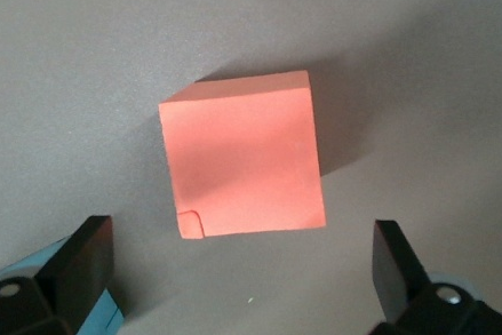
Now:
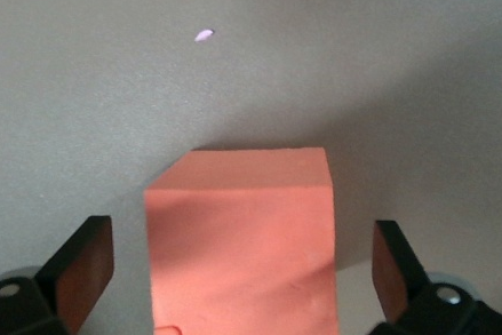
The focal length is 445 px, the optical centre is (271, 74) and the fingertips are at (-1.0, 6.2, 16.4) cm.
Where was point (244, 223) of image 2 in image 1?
[241, 123]
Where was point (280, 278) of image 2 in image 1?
[273, 163]
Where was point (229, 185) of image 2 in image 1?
[227, 95]
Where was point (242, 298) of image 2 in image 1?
[244, 182]
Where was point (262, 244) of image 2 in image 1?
[257, 138]
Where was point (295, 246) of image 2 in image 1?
[283, 137]
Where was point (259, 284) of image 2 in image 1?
[256, 169]
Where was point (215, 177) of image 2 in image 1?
[216, 93]
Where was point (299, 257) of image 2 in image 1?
[287, 146]
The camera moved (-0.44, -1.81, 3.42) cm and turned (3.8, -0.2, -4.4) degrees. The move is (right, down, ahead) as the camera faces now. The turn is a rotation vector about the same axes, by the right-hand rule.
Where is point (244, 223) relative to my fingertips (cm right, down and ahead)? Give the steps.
Same point in image 1: (241, 123)
Lens distortion: small
With the camera's turn undone = (241, 123) rotated by (-3.8, 0.2, 4.4) degrees = (237, 151)
Parallax in y = 151 - 223 = -72 px
Pixels from centre = 151 - 74 = 77 px
Depth = (focal length * move down - pixels from centre * move ahead) / parallax = (445 * (-1.81) - 77 * 3.42) / (-72) = (-805.45 - 263.34) / (-72) = -1068.79 / (-72) = 14.8 cm
Right of the camera = (x - centre x) * depth / focal length = (244 - 271) * 14.8 / 445 = -0.9 cm
Down from the camera = (y - centre y) * depth / focal length = (223 - 74) * 14.8 / 445 = 5.0 cm
Offset = (right, down, depth) - fingertips = (-0.9, 5.0, 14.8) - (-1.0, 6.2, 16.4) = (0.1, -1.2, -1.6) cm
Between the fingers? maybe
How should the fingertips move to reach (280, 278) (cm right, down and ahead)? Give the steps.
Same point in image 1: (273, 163)
Lens distortion: small
With the camera's turn undone = (273, 163) rotated by (-3.8, 0.2, 4.4) degrees = (267, 194)
Parallax in y = 194 - 278 = -84 px
Pixels from centre = 194 - 74 = 120 px
Depth = (focal length * move down - pixels from centre * move ahead) / parallax = (445 * (-1.81) - 120 * 3.42) / (-84) = (-805.45 - 410.4) / (-84) = -1215.85 / (-84) = 14.5 cm
Right of the camera = (x - centre x) * depth / focal length = (280 - 271) * 14.5 / 445 = 0.3 cm
Down from the camera = (y - centre y) * depth / focal length = (278 - 74) * 14.5 / 445 = 6.6 cm
Offset = (right, down, depth) - fingertips = (0.3, 6.6, 14.5) - (-1.0, 6.2, 16.4) = (1.3, 0.4, -1.9) cm
Between the fingers? yes
